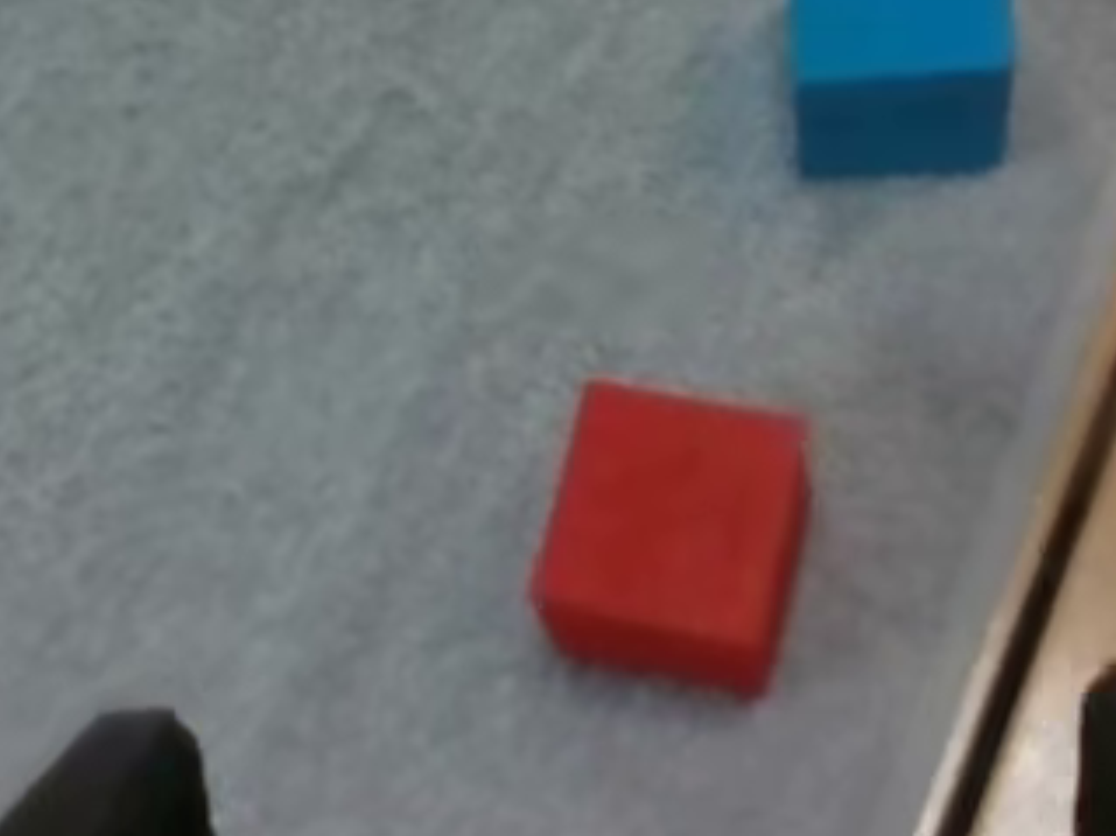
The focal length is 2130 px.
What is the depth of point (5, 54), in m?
0.461
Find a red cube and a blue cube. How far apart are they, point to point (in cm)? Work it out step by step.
Red cube: pixel (673, 536), depth ≈ 35.2 cm
Blue cube: pixel (897, 12), depth ≈ 38.6 cm
Gap across the image ≈ 9.9 cm
Depth gap = 38.6 - 35.2 = 3.4 cm
Distance = √(gap across the image² + depth gap²) = √(9.9² + 3.4²) = 10.5 cm
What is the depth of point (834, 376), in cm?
40.2
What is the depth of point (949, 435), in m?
0.394
